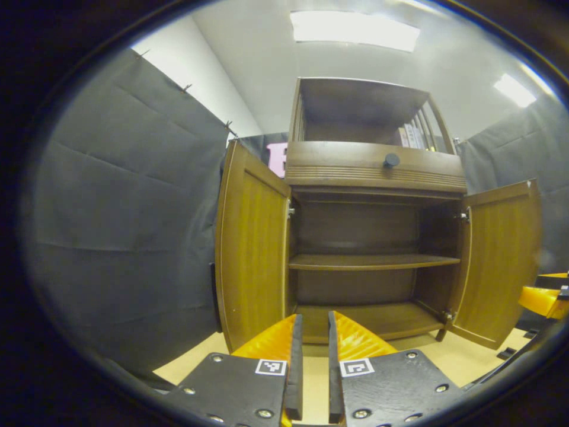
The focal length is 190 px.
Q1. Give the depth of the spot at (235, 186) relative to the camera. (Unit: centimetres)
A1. 31.6 cm

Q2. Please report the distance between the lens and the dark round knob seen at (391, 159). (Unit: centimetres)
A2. 47.9 cm

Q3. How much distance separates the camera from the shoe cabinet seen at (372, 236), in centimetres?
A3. 83.3 cm

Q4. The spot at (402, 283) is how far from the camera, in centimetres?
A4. 76.4 cm

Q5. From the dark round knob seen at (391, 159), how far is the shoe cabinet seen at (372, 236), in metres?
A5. 0.485 m

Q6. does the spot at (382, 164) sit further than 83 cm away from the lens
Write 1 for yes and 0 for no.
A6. 0

